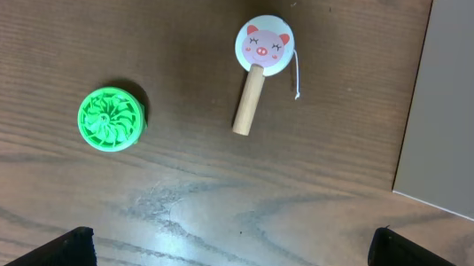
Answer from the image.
The left/right displacement of the wooden handle located at (254, 82) relative to the tool tip is 2.2 cm right.
The gripper-frame move from the fingertips to the white face disc located at (264, 47) is 3.0 cm right, 3.7 cm up and 17.8 cm forward.
To center on the green toy located at (112, 124), the arm must translate left.
Measured along the approach axis, the fingertips are short of the wooden handle located at (254, 82) by 16.7 cm.
In gripper coordinates, the vertical delta from the gripper's pointing axis to the wooden handle located at (254, 82) is 1.1 cm up.
